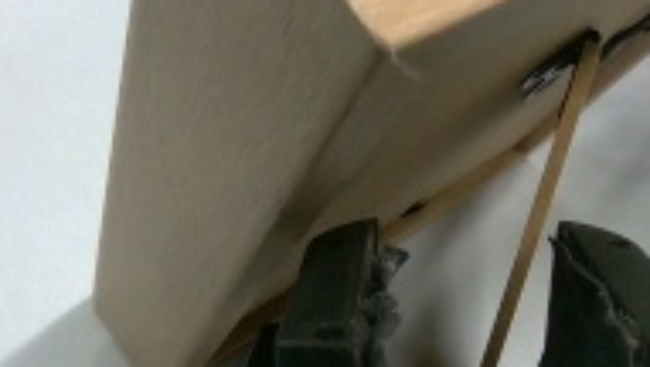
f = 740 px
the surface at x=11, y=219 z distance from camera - 17.9cm
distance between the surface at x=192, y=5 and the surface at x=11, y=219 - 12.5cm
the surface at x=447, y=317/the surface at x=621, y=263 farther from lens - the surface at x=447, y=317
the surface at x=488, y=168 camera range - 19.3cm
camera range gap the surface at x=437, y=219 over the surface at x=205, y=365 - 4.7cm
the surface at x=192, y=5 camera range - 7.2cm
